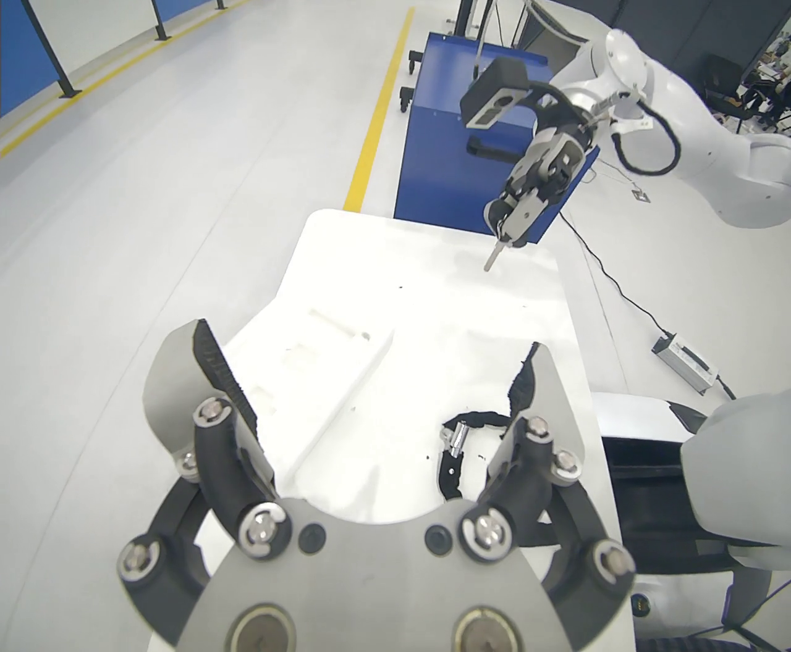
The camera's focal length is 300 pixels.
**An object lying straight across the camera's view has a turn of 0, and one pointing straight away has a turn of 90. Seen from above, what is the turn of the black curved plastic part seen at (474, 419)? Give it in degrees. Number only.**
7

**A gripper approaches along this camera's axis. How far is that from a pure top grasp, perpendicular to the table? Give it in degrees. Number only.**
34

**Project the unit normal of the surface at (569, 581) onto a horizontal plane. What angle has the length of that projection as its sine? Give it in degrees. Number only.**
86

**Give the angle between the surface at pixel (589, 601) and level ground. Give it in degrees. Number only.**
20

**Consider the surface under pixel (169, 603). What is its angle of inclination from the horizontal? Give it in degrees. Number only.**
18

